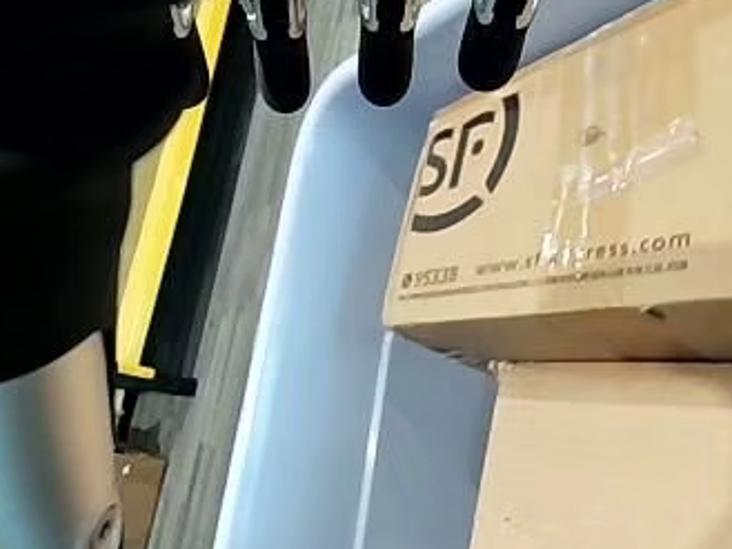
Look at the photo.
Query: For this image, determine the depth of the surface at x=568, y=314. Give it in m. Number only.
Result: 0.236
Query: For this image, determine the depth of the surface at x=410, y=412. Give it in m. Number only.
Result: 0.349
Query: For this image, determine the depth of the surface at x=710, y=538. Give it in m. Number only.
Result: 0.225
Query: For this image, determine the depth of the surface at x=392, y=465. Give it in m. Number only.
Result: 0.342
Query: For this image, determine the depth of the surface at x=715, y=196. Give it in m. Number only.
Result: 0.205
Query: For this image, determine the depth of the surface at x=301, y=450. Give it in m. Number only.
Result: 0.327
